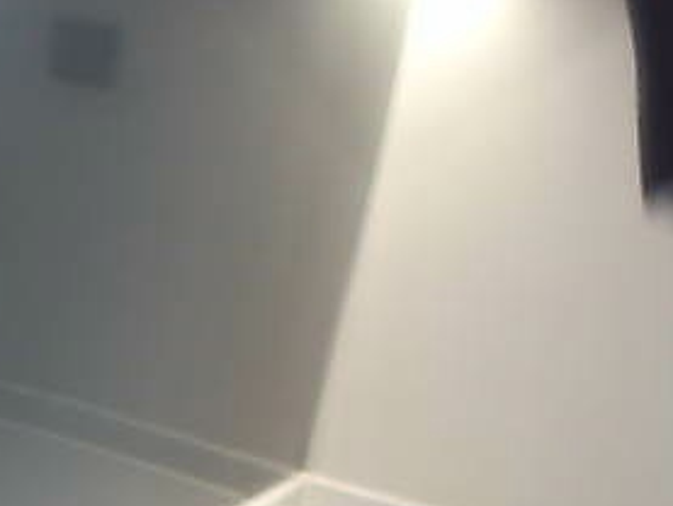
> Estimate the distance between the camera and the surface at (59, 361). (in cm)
59.9
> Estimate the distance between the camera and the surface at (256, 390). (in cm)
107.2
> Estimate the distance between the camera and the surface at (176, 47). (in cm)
68.0
